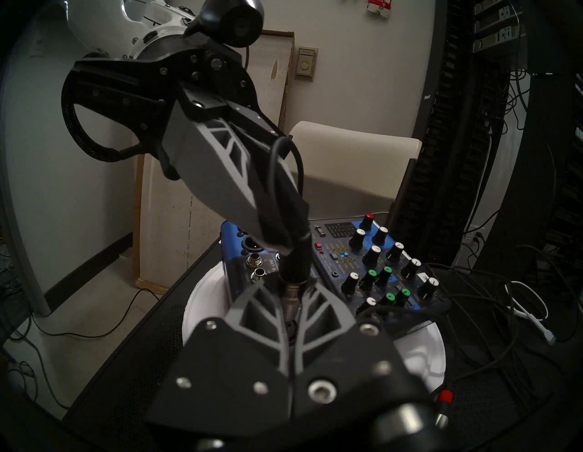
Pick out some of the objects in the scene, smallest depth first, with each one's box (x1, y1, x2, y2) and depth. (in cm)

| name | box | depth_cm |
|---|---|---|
| red and silver audio plug | [435, 390, 453, 429] | 13.3 |
| blue audio mixer | [221, 214, 451, 338] | 21.9 |
| white chair | [289, 121, 422, 219] | 77.7 |
| beige wall switch | [296, 47, 318, 81] | 89.2 |

